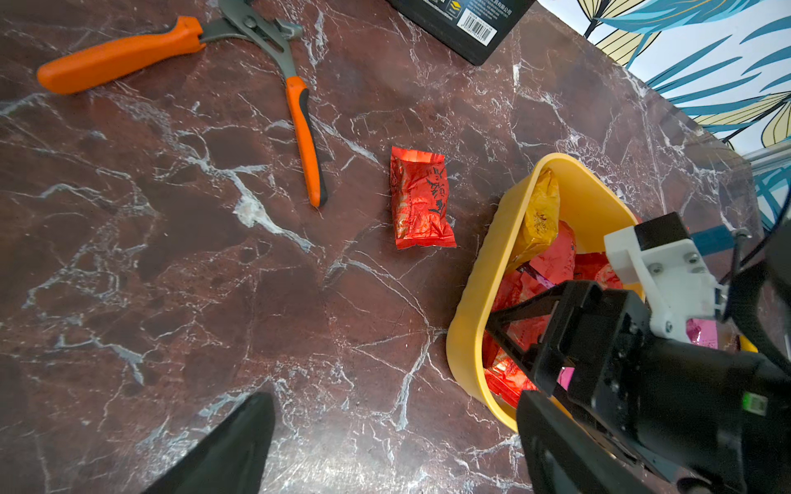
Tell me the along-axis distance from the gripper's tips to the red tea bag located at (418, 175). Roughly is fine. Use a full sentence.
Answer: Ignoring sideways offset, the red tea bag located at (418, 175) is ahead of the fingertips along the tool axis by 192 millimetres.
Along the line the hand is pointing, how far ahead of the fingertips does the orange-handled pliers lie? Roughly is fine. Use a full sentence.
Answer: The orange-handled pliers lie ahead of the gripper tips, along the gripper axis, by 162 millimetres.
L/R offset to the red tea bag located at (418, 175) from the tips? Roughly is fine. Use a full sentence.
Answer: The horizontal offset in the image from the tool tip to the red tea bag located at (418, 175) is 22 millimetres to the right.
How far must the end effector travel sideways and vertically to aim directly at the orange-handled pliers? Roughly is fine. Use a full sentence.
Answer: The sideways and vertical offset from the gripper's axis to the orange-handled pliers is 204 millimetres to the left and 107 millimetres up.
